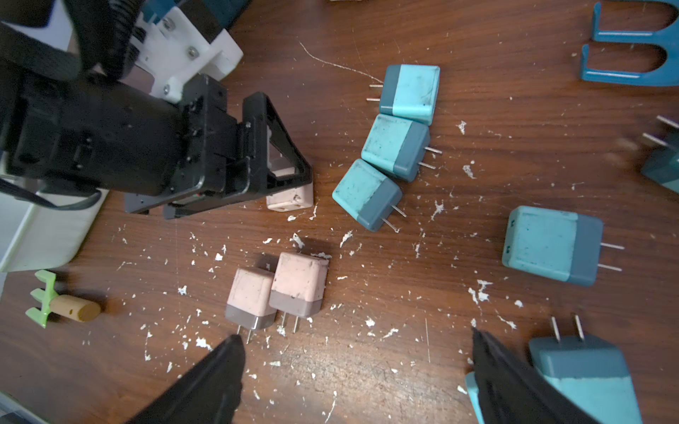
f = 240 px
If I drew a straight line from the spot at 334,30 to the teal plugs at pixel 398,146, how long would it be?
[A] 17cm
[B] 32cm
A
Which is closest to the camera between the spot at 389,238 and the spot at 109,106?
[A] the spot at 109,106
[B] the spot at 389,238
A
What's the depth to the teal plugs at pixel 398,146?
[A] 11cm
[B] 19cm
B
